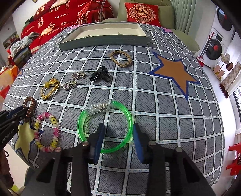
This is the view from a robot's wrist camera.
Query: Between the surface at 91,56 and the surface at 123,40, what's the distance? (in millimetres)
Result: It's about 102 millimeters.
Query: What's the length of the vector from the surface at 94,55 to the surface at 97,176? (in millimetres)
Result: ~245 millimeters
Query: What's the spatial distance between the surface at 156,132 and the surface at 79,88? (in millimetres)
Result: 147 millimeters or so.
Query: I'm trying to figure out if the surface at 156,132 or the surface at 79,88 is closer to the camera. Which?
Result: It looks like the surface at 156,132 is nearer.
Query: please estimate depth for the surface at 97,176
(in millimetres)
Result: The surface at 97,176 sits about 92 millimeters away.
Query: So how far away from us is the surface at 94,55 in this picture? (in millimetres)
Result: About 204 millimeters from the camera.
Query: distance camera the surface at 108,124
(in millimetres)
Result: Looks like 126 millimeters.
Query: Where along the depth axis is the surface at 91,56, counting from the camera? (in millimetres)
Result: It's roughly 203 millimeters from the lens.
